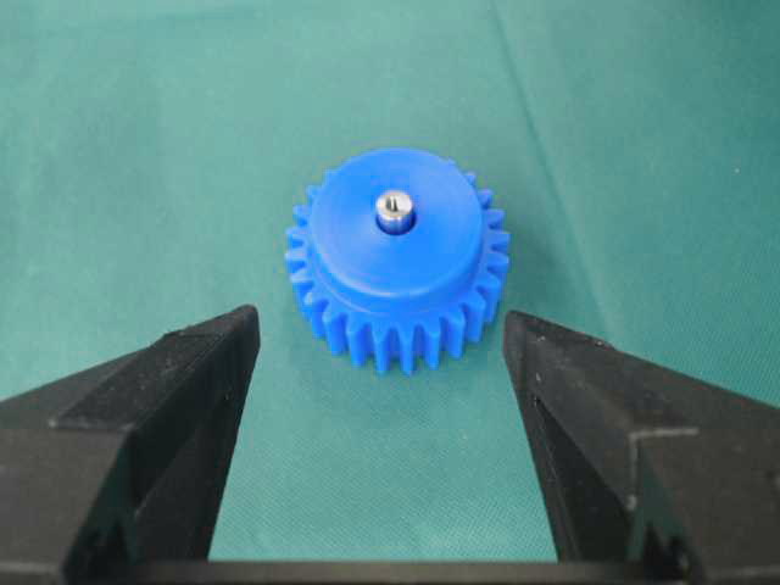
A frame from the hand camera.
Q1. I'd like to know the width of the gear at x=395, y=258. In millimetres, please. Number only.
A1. 78

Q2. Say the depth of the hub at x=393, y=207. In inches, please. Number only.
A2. 10.5

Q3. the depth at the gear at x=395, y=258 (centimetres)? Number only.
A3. 25.9

